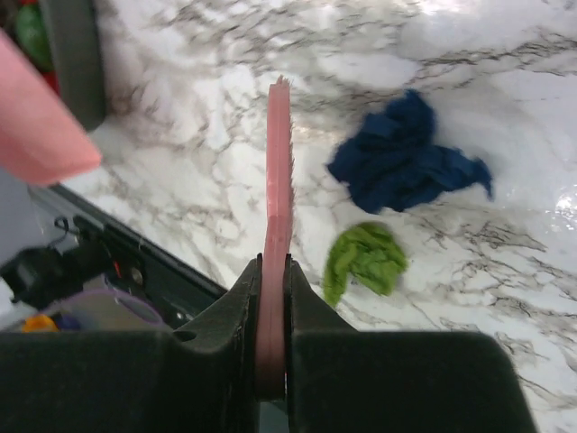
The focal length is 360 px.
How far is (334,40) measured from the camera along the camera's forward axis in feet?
0.845

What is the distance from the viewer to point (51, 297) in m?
0.521

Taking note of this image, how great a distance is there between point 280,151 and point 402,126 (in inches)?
4.92

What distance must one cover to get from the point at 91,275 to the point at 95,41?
0.360 meters

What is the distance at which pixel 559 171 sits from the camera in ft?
0.692

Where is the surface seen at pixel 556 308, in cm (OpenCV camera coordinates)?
(18.3, 6.2, 24.1)

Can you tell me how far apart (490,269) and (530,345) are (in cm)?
6.6

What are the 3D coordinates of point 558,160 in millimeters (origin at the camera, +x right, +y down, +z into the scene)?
(160, -35, 209)

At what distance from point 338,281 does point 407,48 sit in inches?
7.69

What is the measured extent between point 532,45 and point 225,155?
26.7 cm

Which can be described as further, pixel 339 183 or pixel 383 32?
pixel 339 183

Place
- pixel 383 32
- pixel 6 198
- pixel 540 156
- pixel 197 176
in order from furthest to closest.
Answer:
1. pixel 6 198
2. pixel 197 176
3. pixel 383 32
4. pixel 540 156

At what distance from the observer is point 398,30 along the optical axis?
232mm

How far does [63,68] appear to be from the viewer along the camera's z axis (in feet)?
1.235

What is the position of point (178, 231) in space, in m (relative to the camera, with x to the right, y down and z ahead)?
(-0.151, 0.017, 0.474)

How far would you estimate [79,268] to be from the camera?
1.836 feet

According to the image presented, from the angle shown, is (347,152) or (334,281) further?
(334,281)

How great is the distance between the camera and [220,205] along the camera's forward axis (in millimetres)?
402

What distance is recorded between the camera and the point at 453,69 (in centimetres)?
22.2

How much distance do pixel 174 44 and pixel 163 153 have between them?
0.421ft

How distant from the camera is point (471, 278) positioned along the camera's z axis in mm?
267

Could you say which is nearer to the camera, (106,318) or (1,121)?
(1,121)

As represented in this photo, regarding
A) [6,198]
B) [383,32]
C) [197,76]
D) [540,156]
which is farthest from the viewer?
[6,198]
